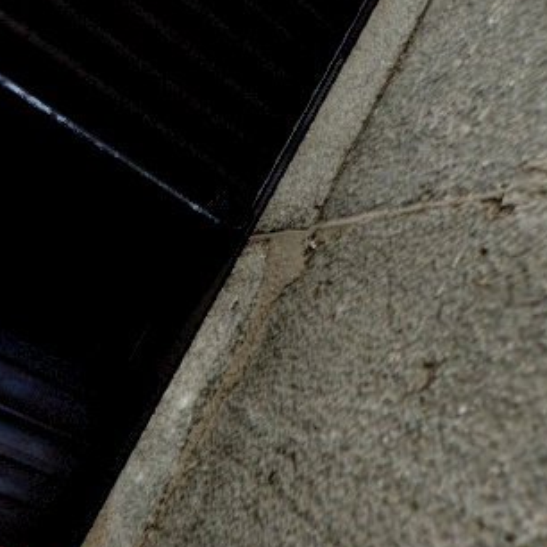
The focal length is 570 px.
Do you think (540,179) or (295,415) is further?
(295,415)

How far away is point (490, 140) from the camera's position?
367cm

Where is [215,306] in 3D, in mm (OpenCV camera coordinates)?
(-653, 378, 6340)

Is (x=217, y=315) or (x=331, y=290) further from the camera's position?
(x=217, y=315)

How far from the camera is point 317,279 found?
4625 millimetres

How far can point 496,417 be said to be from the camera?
2.50 m

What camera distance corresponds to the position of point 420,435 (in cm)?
280

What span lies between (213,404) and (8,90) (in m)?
3.80

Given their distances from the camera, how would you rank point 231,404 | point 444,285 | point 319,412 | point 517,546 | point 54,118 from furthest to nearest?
point 54,118 → point 231,404 → point 319,412 → point 444,285 → point 517,546

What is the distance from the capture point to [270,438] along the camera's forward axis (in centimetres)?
391

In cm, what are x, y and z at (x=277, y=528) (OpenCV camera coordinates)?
(2, 150, 332)

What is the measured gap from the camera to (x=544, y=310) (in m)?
2.60

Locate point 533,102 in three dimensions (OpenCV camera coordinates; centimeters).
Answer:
(156, -102, 352)

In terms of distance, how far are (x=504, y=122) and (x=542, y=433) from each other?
213cm

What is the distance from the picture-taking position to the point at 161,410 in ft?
19.6

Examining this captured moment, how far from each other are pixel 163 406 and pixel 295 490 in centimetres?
294

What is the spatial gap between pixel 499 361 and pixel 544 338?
0.23 m

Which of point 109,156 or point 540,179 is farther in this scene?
point 109,156

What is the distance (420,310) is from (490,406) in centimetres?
87

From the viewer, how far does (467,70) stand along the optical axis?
4430 millimetres

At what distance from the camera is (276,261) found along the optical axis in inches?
219

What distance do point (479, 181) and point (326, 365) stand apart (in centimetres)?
151

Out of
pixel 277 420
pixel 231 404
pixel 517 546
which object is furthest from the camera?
pixel 231 404
